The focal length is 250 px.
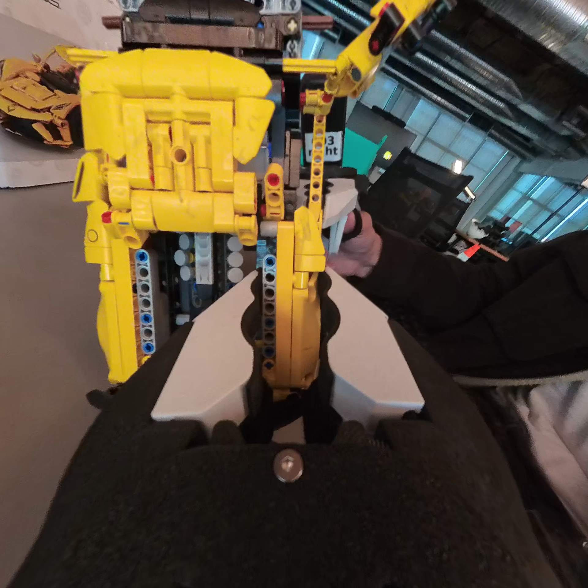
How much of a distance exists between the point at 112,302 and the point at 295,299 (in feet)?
0.294

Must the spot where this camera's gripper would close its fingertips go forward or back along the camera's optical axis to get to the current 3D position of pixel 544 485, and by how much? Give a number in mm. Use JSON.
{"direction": "forward", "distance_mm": 121}

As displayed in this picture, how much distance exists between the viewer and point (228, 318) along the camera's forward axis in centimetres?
9.5

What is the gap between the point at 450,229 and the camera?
3.286 meters

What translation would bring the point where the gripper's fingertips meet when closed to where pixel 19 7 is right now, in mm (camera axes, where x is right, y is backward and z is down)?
(-244, -67, -240)

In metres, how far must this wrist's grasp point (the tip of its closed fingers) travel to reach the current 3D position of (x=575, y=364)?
0.366

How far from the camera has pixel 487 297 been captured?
0.374 metres

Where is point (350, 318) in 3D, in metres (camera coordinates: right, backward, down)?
(0.022, -0.096, 0.009)

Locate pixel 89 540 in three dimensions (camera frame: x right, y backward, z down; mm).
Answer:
(-34, -41, 40)

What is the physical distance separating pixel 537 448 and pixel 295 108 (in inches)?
17.56

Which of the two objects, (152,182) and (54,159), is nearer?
(152,182)

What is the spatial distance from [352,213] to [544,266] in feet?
1.049

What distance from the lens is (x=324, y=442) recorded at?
0.181 m

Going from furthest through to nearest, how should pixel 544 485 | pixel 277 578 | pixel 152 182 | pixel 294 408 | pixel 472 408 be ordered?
pixel 544 485, pixel 294 408, pixel 152 182, pixel 472 408, pixel 277 578

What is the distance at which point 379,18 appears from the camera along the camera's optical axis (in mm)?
93

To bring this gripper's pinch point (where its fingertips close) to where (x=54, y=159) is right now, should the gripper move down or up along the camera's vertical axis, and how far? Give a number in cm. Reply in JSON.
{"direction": "up", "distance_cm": 13.9}

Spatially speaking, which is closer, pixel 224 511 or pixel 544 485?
pixel 224 511

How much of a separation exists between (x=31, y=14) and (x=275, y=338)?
14.97 inches

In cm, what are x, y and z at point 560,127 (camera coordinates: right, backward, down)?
(468.1, -432.7, -291.9)

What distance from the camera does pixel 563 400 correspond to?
1.005 ft

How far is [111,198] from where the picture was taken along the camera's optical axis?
10.0 cm

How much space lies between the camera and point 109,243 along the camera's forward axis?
0.116m

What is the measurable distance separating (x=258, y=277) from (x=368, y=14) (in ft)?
21.601

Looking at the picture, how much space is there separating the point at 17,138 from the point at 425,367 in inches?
15.62

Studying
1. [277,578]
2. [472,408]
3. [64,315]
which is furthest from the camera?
[64,315]

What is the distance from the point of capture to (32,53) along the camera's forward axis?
0.778 feet
